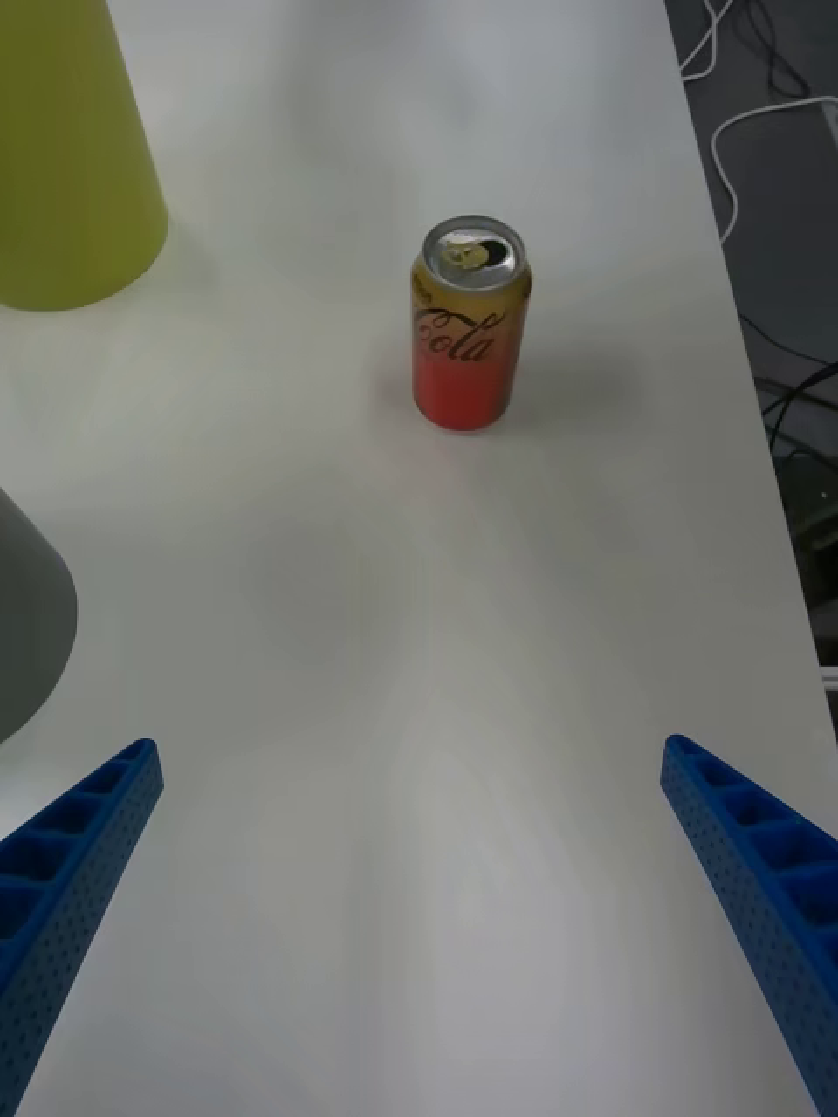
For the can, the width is 6.0 cm.
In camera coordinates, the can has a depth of 36.4 cm.
